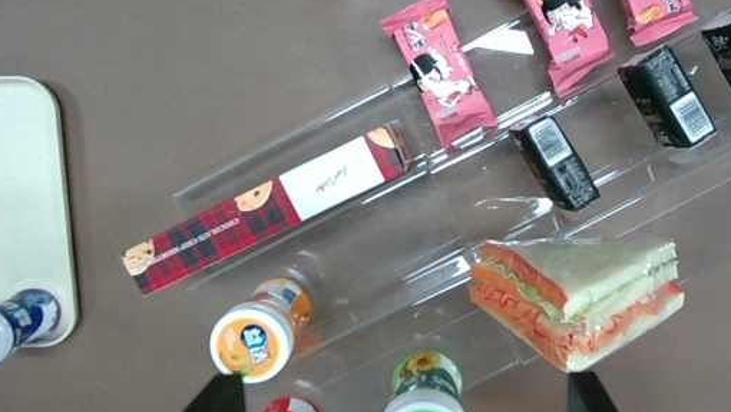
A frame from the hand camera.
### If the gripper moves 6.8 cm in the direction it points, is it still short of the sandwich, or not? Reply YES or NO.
YES.

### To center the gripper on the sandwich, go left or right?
Right.

